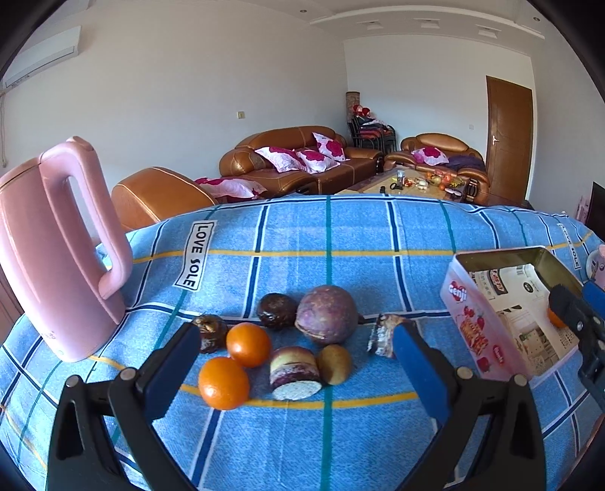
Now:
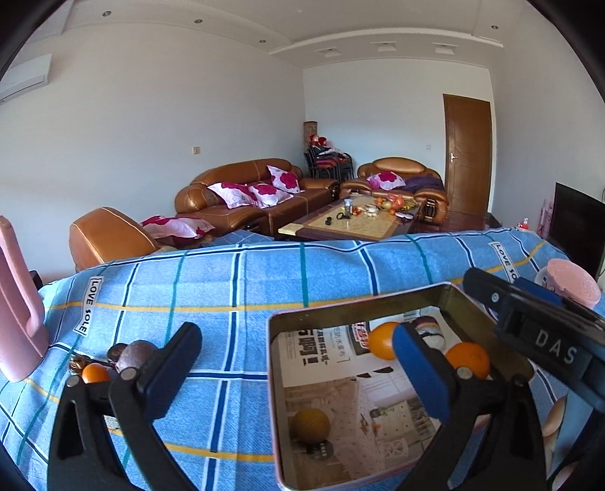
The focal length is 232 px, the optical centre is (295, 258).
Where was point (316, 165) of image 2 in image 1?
[359, 135]
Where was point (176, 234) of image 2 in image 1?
[230, 194]
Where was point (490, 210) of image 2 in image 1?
[527, 198]
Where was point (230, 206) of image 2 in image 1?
[279, 170]
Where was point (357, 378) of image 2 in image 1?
[504, 312]
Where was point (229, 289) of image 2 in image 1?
[390, 234]
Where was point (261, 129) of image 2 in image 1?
[304, 97]
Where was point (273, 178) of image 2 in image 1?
[319, 145]
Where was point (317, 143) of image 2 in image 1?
[360, 113]
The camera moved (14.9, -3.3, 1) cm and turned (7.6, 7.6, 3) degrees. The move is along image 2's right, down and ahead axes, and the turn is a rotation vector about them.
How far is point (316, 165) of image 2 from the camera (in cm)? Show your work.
In image 1: (359, 135)
Lens distortion: too large to triangulate
Estimated depth ≈ 366.2 cm
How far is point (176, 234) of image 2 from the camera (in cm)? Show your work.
In image 1: (230, 194)
Lens distortion: too large to triangulate
Estimated depth ≈ 119.9 cm
